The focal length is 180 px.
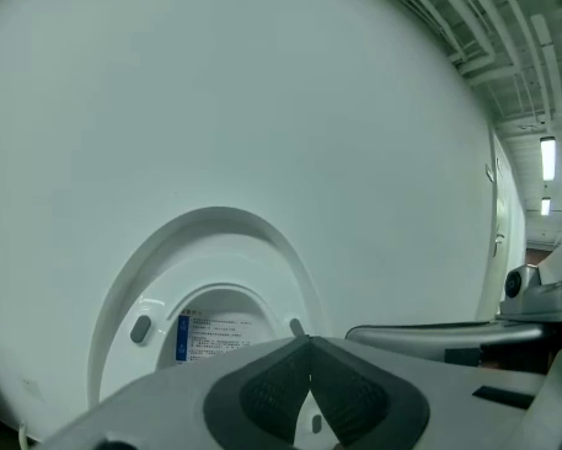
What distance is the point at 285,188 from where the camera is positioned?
387 mm

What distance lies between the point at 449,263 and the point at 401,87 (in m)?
0.797

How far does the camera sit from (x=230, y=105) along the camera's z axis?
351mm

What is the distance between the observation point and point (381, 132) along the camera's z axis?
19.55 inches

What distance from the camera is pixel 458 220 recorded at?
675 mm

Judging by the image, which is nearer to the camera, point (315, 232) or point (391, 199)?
point (315, 232)

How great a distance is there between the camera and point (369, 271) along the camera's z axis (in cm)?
46.5

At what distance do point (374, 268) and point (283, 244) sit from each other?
299 millimetres

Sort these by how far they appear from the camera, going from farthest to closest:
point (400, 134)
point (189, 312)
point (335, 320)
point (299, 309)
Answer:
point (400, 134), point (335, 320), point (299, 309), point (189, 312)

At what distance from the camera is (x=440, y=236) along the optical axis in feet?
1.987

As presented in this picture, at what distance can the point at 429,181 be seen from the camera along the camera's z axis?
1.909ft

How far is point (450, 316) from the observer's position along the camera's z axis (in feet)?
2.158

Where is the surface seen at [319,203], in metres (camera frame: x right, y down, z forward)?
(0.085, -0.050, 0.412)

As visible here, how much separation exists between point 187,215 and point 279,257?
18.1 centimetres

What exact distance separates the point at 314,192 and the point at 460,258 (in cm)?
92.9

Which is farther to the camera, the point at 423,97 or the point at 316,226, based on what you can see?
the point at 423,97

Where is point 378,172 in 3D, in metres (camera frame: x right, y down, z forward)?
(0.272, -0.156, 0.481)
